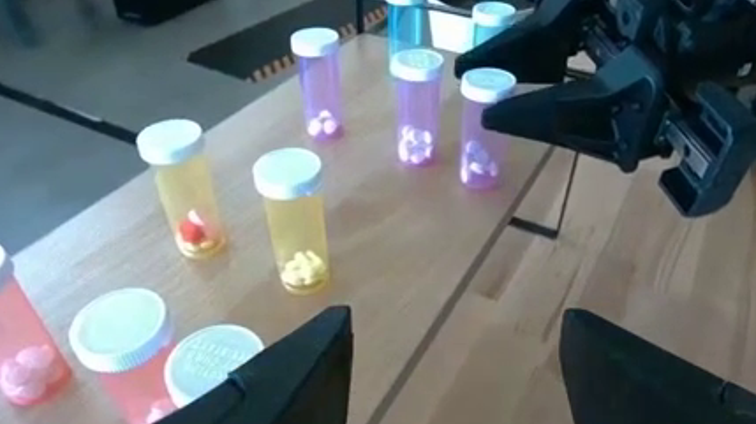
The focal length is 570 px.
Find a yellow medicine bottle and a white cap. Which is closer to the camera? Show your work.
Yellow medicine bottle: pixel (289, 168), depth ≈ 22.1 cm
White cap: pixel (120, 331), depth ≈ 16.0 cm
Compare the depths: 16.0 < 22.1
Answer: white cap
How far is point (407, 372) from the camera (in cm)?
22.8
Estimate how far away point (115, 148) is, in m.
2.17
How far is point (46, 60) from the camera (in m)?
2.75
